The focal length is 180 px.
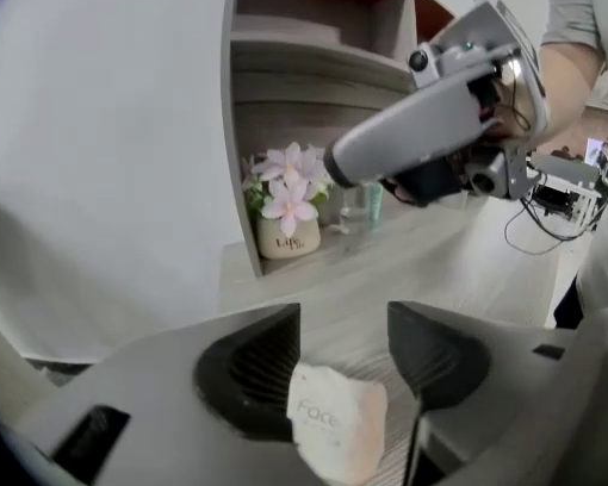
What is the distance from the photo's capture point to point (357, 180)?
74 mm

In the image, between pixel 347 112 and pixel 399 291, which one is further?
pixel 347 112

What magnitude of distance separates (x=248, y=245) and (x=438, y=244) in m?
0.366

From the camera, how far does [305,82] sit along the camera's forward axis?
0.856ft

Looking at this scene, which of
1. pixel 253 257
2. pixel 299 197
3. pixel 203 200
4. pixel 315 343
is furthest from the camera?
pixel 203 200

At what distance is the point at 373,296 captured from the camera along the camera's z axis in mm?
239

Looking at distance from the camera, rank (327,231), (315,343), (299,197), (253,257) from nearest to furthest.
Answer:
(315,343)
(299,197)
(253,257)
(327,231)

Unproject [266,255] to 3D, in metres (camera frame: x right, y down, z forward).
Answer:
(-0.069, 0.024, 0.335)

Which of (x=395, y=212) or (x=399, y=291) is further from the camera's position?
(x=395, y=212)

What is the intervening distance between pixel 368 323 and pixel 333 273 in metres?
0.103

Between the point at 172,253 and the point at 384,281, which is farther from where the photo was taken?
the point at 172,253

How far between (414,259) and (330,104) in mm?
352

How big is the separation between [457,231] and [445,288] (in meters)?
0.224

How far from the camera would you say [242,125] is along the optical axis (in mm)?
281

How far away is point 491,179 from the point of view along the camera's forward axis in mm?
76

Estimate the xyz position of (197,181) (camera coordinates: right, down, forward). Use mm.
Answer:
(-211, -113, 319)

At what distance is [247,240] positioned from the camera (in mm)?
265

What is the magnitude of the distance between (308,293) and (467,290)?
0.811 ft

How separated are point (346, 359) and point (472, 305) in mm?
194

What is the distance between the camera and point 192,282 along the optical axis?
16.45 inches

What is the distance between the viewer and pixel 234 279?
0.297 m

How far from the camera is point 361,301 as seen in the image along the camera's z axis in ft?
0.768

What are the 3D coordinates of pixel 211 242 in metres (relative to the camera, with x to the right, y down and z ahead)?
(-0.205, 0.002, 0.387)
